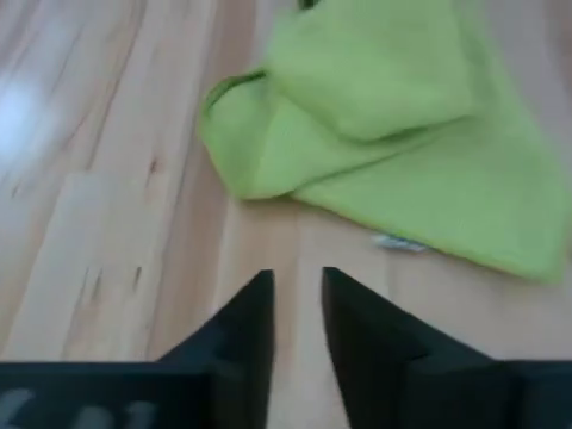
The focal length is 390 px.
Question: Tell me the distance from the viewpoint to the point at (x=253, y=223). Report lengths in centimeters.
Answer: 21.4 cm

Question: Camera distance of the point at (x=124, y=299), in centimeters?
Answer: 21.1 cm

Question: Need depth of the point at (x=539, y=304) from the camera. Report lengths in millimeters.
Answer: 165 mm

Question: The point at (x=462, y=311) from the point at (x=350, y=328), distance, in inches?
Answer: 4.4 in

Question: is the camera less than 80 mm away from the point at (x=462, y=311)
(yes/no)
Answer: No

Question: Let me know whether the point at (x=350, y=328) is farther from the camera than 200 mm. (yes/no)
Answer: No

